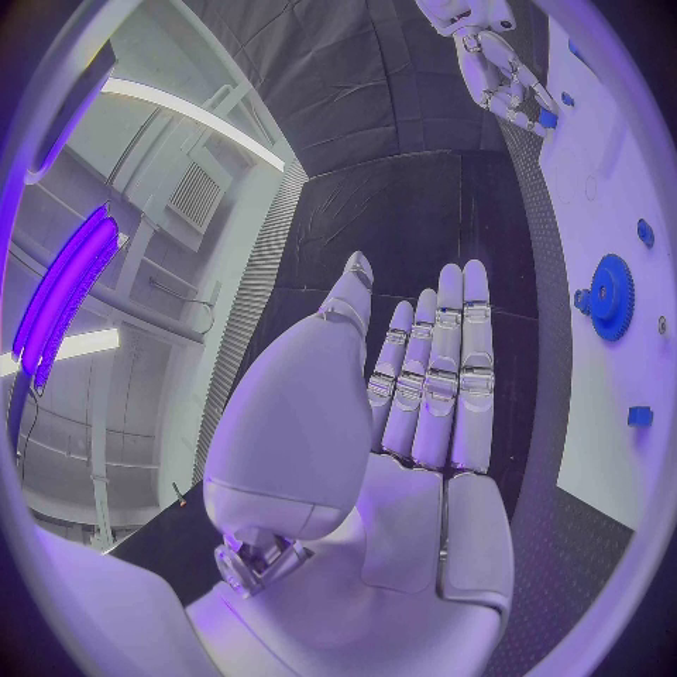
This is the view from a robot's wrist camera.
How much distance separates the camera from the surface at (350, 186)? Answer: Around 103.8 cm
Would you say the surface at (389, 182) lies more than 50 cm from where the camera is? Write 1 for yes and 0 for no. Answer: 1
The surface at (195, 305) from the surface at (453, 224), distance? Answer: Around 221.2 cm
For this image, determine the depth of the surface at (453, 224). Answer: Around 73.2 cm
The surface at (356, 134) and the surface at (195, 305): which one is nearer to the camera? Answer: The surface at (356, 134)
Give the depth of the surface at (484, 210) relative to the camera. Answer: Around 68.3 cm
